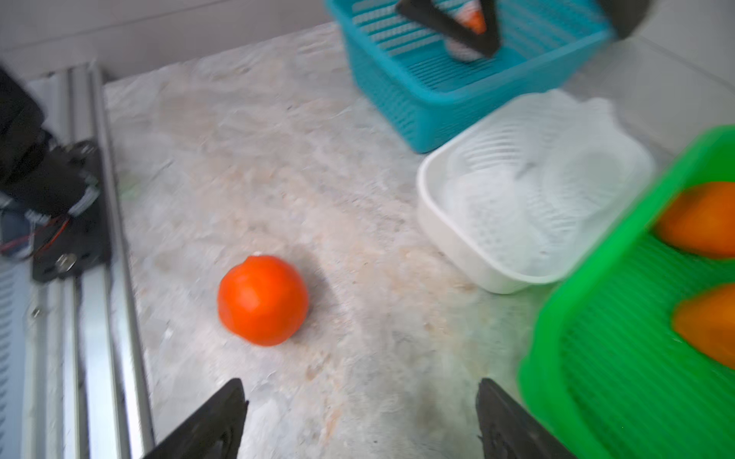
pixel (327,117) further than 17cm from cam -> yes
pixel (460,318) further than 63cm from cam -> no
pixel (510,191) further than 10cm from cam -> yes
pixel (644,261) further than 51cm from cam -> no
pixel (458,416) further than 18cm from cam -> yes
pixel (316,252) further than 44cm from cam -> no
